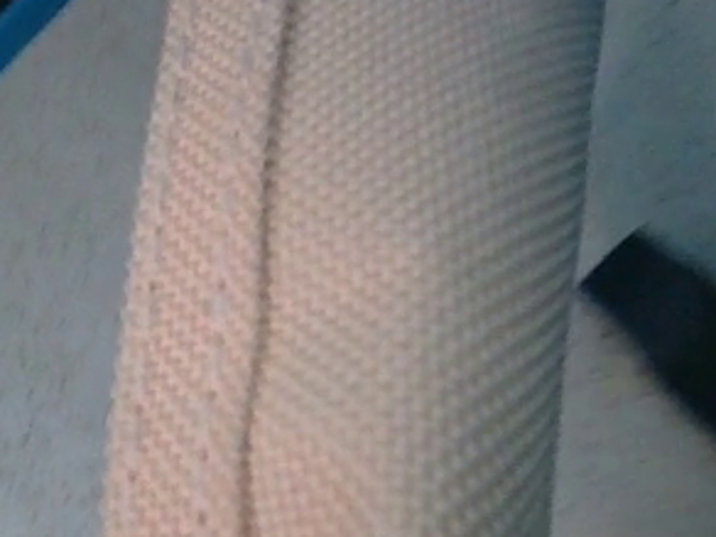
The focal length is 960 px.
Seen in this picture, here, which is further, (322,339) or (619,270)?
(619,270)

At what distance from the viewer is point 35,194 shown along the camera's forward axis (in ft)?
1.43

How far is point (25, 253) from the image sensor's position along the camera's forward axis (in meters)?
0.41

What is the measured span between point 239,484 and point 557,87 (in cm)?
3.5

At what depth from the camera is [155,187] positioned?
0.06m

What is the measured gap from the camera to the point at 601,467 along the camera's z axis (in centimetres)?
26.3

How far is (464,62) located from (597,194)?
259 millimetres

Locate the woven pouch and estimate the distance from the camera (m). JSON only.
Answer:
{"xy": [356, 381], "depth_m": 0.057}

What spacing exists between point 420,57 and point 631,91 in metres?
0.28

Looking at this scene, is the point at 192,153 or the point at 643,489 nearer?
the point at 192,153

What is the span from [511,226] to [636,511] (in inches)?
8.23

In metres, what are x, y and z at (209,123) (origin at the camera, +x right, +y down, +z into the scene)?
(-0.010, -0.009, 0.062)

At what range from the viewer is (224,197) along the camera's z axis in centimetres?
6.0

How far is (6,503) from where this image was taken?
0.34m

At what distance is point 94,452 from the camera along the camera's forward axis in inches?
13.06

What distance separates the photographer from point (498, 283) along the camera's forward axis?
0.201 feet

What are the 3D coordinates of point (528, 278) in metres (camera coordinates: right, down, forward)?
(0.011, 0.001, 0.063)
